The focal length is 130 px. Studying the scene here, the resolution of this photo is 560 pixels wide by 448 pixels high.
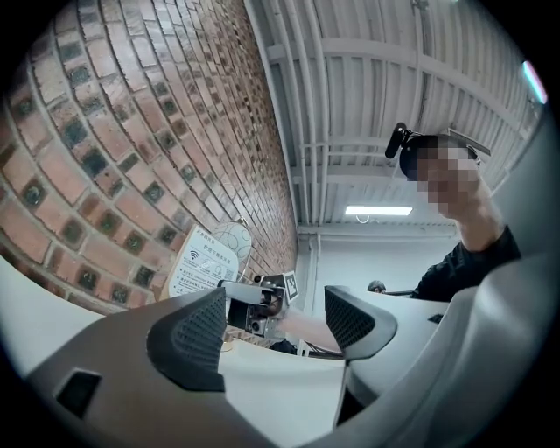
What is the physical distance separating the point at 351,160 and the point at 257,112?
1828 millimetres

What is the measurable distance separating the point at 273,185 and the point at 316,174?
93.4 cm

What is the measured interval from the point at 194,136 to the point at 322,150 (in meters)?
1.583

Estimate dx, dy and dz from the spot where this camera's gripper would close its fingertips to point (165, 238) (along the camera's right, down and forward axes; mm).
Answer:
(-299, -10, 175)

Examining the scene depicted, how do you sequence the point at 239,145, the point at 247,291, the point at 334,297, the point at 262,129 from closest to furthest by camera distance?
the point at 334,297
the point at 247,291
the point at 239,145
the point at 262,129

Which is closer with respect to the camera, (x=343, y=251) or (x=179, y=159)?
(x=179, y=159)

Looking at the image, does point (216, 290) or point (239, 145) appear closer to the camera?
point (216, 290)

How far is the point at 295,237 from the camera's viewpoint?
2766 mm

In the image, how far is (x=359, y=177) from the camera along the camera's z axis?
6.144ft

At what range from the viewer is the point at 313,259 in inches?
117.37

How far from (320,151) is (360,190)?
1316 millimetres

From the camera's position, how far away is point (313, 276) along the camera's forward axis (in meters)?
2.720

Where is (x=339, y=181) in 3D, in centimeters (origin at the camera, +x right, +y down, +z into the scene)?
(105.5, -67.5, 203.1)

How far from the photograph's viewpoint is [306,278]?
2.863 metres

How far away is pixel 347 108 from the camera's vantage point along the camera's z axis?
1305 mm

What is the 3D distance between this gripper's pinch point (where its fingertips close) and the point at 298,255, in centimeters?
331.6

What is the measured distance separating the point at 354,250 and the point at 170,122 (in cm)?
359.0

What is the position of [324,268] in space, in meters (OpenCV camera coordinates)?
(1.107, 1.087, 2.890)

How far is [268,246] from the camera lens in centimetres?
108.8

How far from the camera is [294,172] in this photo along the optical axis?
2.164 m

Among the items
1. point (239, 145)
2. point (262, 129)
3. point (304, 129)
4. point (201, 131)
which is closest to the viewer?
point (201, 131)

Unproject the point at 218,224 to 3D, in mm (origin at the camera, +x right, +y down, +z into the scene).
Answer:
(-230, 10, 494)

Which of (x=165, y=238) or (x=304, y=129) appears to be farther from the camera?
(x=304, y=129)

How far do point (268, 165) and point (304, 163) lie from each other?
856 millimetres

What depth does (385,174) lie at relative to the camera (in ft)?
5.701

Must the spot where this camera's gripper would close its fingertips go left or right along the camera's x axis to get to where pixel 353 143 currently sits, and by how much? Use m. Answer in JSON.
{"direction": "right", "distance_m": 1.013}

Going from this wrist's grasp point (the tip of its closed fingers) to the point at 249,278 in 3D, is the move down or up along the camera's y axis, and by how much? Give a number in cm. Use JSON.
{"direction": "down", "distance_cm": 30.0}
